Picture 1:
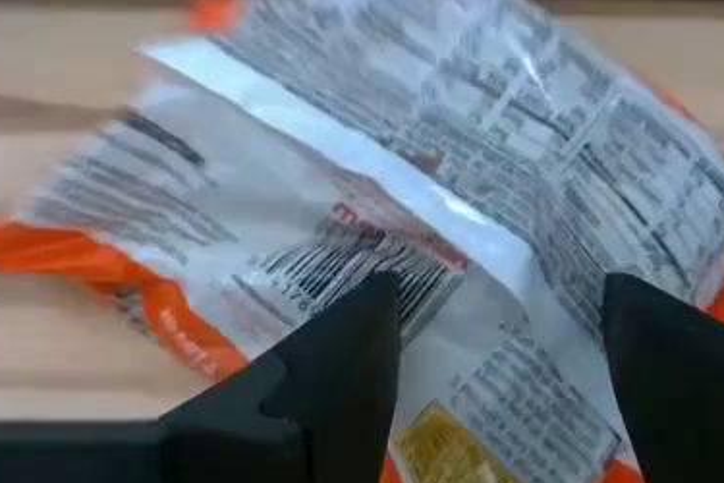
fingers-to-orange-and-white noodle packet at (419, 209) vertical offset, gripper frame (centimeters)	up 1.3
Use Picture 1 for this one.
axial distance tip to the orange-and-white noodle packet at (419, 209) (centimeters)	1.1
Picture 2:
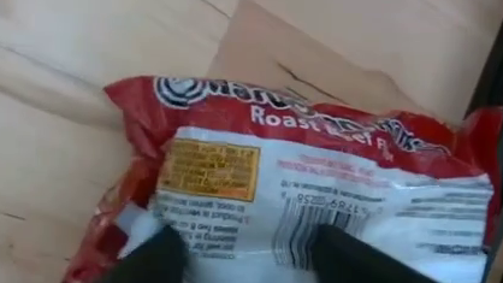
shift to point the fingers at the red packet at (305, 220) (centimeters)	right 1.2 / up 1.1
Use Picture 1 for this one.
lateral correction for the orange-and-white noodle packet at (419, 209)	left
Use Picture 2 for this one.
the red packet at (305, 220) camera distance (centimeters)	9.8
